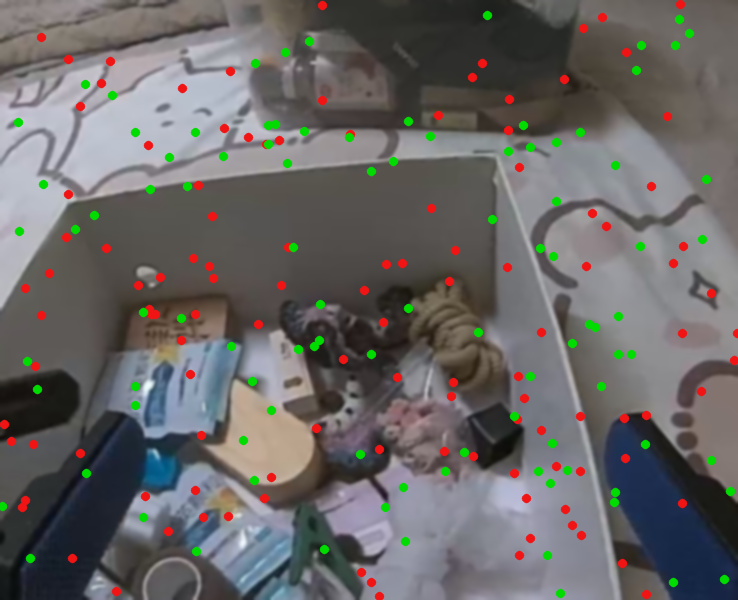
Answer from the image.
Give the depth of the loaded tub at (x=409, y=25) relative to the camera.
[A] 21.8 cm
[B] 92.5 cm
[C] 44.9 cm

[C] 44.9 cm

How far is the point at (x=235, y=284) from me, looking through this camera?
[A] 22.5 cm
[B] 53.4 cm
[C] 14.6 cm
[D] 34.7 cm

[D] 34.7 cm

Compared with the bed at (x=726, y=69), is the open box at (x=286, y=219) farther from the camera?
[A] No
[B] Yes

[A] No

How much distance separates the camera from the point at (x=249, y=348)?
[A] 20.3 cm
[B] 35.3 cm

[B] 35.3 cm

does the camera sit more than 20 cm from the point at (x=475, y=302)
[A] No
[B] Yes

[B] Yes

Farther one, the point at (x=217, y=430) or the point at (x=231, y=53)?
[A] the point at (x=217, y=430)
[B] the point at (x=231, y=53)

[B] the point at (x=231, y=53)

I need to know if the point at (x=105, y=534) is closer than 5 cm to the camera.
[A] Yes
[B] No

[B] No

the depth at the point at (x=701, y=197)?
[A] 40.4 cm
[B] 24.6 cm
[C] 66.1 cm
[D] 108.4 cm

[A] 40.4 cm

